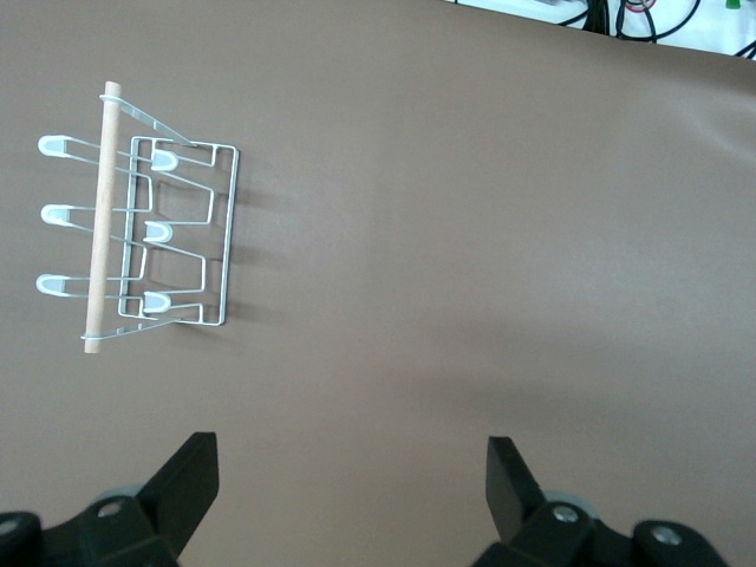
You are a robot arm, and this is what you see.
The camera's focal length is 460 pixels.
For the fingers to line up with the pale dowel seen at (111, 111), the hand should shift nine inches left.
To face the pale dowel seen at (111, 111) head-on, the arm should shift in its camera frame up.
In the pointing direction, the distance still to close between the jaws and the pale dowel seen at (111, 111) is eleven inches.
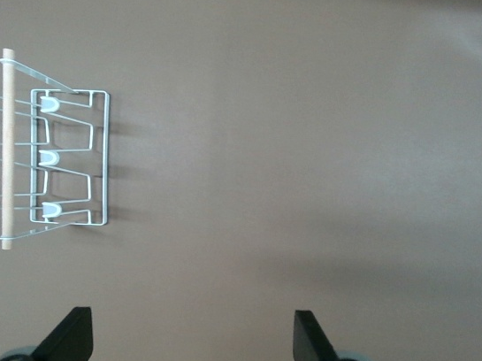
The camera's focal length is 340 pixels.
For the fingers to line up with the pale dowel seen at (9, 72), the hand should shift ten inches left.
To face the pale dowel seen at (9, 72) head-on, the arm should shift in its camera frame up.
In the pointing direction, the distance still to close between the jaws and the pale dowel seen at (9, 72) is eleven inches.
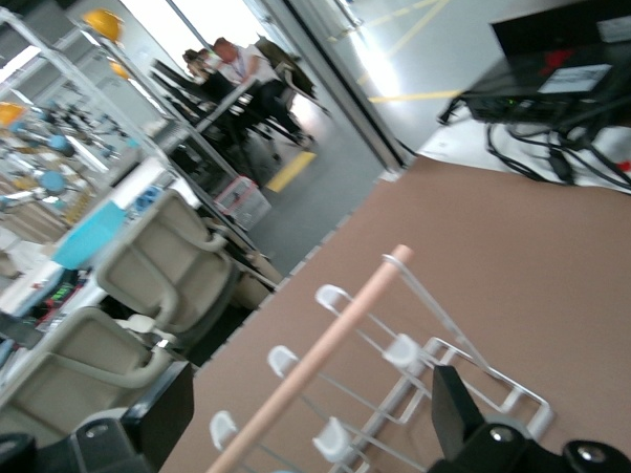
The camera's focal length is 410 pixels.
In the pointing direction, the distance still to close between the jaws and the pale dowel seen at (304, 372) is four inches.
